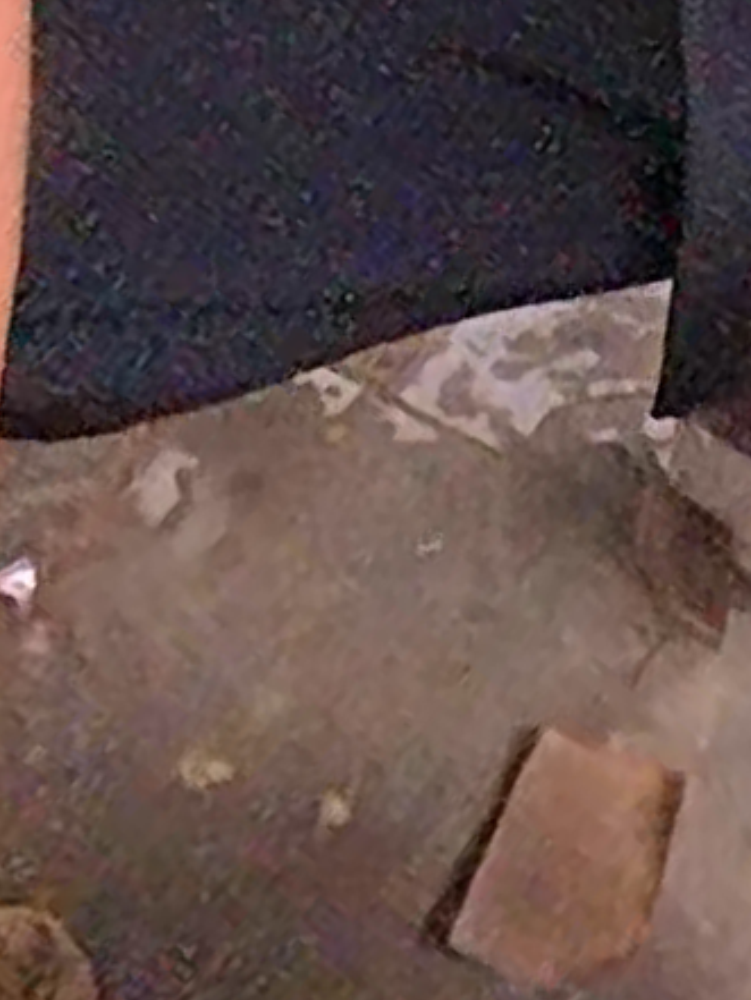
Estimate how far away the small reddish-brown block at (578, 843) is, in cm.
66.0
